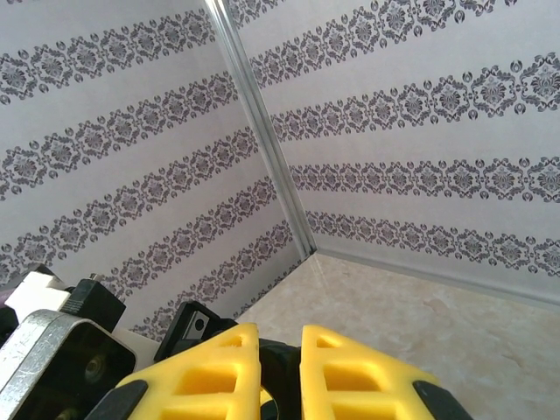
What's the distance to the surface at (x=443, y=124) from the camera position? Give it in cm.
54.8
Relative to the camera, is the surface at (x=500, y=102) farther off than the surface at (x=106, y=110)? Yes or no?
no
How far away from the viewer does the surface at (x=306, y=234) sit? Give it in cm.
97.1
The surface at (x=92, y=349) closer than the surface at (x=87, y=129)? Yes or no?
yes
